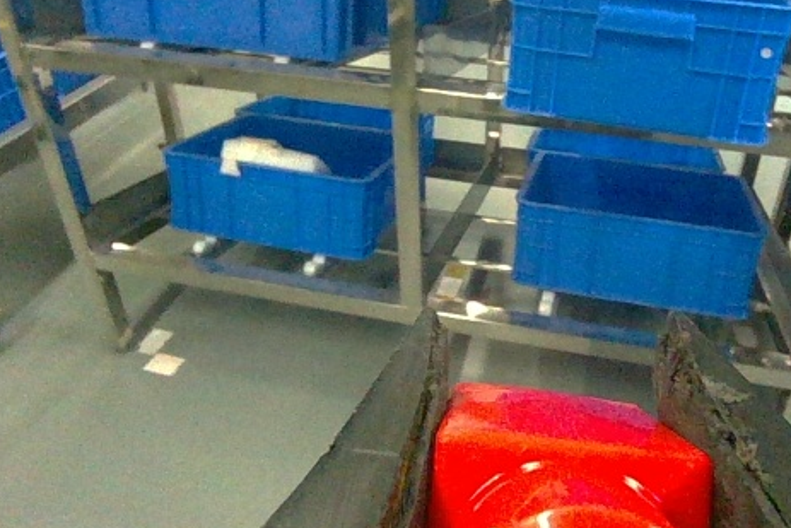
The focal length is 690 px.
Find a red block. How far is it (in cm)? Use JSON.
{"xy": [561, 481], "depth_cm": 7.3}
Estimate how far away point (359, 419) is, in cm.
7.3
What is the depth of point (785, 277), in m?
1.35
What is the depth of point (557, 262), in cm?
122.3
